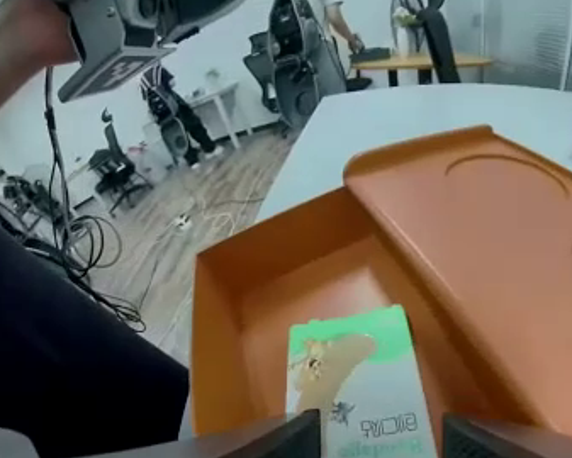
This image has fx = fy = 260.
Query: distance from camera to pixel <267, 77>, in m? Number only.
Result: 3.256
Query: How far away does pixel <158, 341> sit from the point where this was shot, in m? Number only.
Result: 1.432
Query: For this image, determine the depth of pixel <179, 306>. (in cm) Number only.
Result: 158.7
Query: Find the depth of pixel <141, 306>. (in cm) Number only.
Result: 175.4
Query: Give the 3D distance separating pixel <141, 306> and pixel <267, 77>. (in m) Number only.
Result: 2.930
